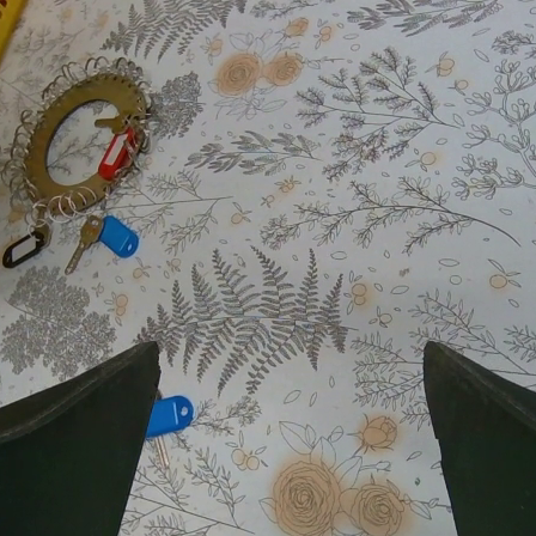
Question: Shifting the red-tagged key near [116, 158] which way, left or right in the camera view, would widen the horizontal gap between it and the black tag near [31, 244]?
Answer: right

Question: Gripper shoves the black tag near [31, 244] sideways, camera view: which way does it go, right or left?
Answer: left

